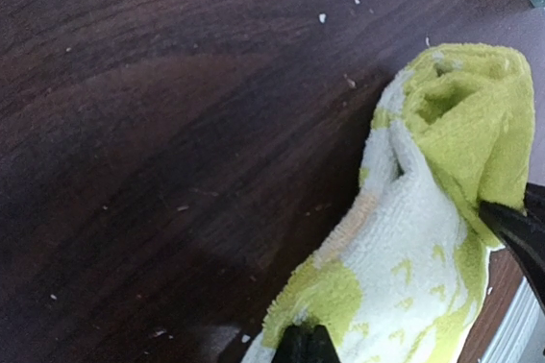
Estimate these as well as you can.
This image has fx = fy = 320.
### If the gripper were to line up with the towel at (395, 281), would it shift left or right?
right

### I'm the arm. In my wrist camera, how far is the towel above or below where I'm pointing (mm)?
up by 14

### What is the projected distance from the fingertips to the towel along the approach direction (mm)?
12

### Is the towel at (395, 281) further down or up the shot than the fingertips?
up

